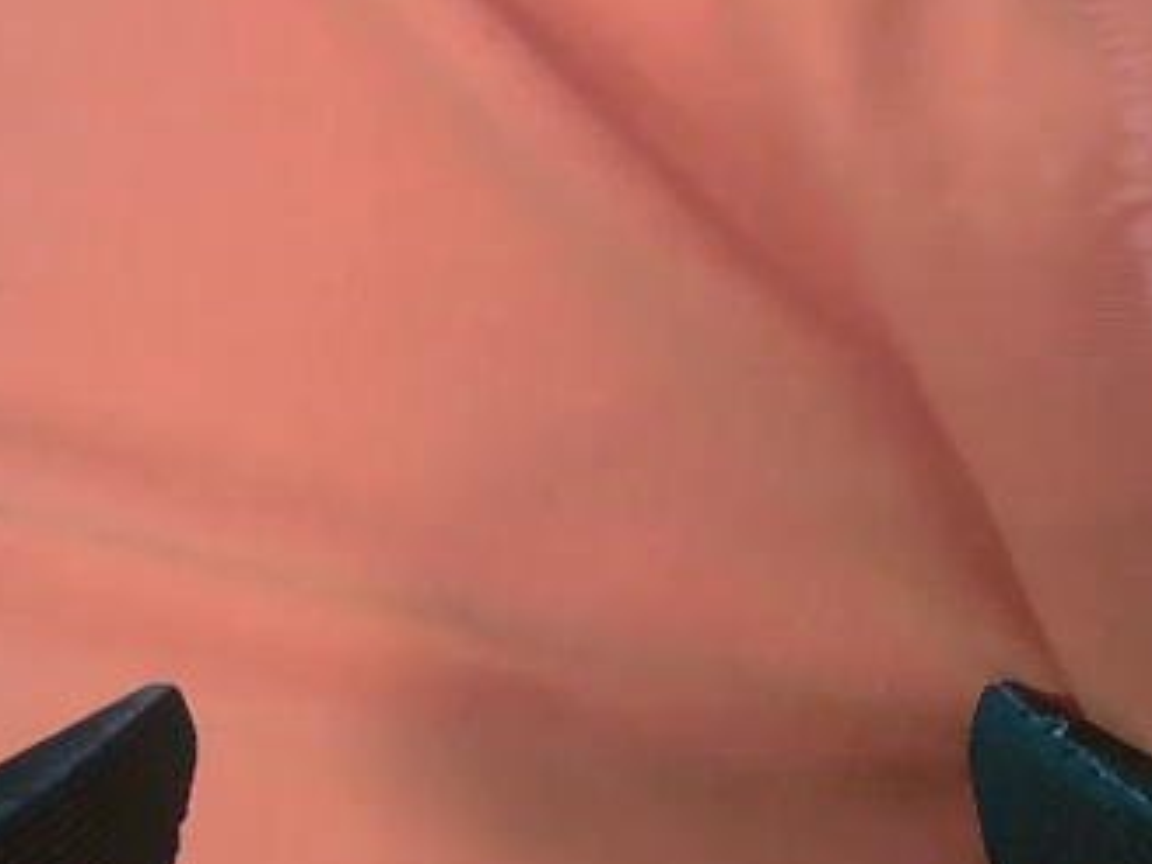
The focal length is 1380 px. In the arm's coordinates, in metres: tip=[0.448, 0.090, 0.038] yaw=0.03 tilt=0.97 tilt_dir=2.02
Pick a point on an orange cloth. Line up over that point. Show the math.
Orange cloth: pixel (597, 246)
Where the gripper would land: (686, 691)
Error right in the picture ≈ -0.012 m
Error up in the picture ≈ 0.055 m
Picture right, in the arm's axes = (cos(yaw), sin(yaw)) = (cos(0.03), sin(0.03)) = (1.000, 0.030)
Picture up, in the arm's axes = (-sin(yaw), cos(yaw)) = (-0.030, 1.000)
Move = error right · picture right + error up · picture up = -0.012 · (1.000, 0.030) + 0.055 · (-0.030, 1.000) = (-0.014, 0.055) m
Goal = tip + move = (0.448, 0.090) + (-0.014, 0.055) = (0.434, 0.145) m
Length of the move = √((-0.014)² + 0.055²) = 0.057 m
Lined up before moving (within 0.02 m)? 0.057 ≥ 0.02, so no
